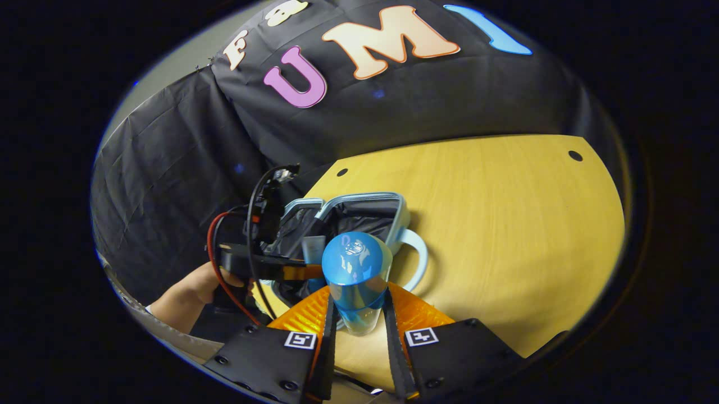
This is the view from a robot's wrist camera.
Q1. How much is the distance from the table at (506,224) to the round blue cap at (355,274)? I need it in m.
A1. 0.360 m

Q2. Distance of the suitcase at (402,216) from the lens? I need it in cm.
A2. 36.2 cm

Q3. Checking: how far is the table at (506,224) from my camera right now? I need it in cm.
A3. 27.7 cm

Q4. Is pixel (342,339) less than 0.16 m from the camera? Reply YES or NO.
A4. NO

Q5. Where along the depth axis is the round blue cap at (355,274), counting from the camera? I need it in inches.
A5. 3.1 in

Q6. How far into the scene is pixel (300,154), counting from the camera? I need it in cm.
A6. 93.0 cm

